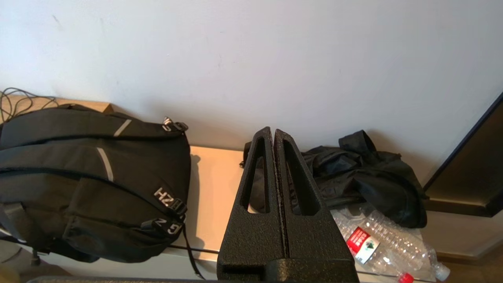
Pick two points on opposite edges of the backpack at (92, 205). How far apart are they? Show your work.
Physical size ≈ 33.6 cm
Edges: (90, 261), (97, 111)
Apparent size = √((97 − 90)² + (261 − 111)²) = 150 px
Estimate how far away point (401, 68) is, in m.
0.577
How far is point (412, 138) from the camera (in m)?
0.723
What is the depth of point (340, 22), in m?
0.525
